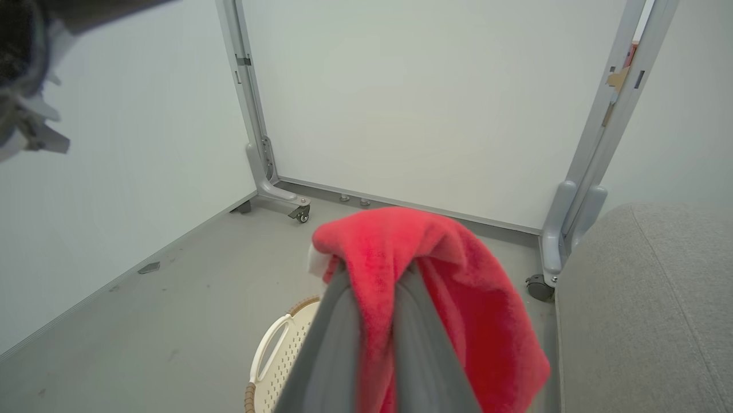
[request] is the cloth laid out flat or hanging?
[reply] it's bunched up and hanging from the gripper.
[request] Point <533, 194> or point <501, 27>: which one is farther away from the camera?
[reply] point <533, 194>
[request] Give me the range from the camera to the basket seen at <280, 355>. (in inches) A rough figure will do.
[reply] about 18 in
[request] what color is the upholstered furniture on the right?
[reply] light grey
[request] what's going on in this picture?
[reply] a gripper is holding a piece of soft cloth above a basket on the floor, with white panels on wheeled stands around it and a grey upholstered piece of furniture on the right.
[request] Tell me how far into the scene point <389, 139> sits, measured from the camera. (in inches) A rough figure will do.
[reply] about 33 in
[request] Checking: how far is point <389, 139> from the basket seen at <280, 355> (inches)? A rough figure will do.
[reply] about 25 in
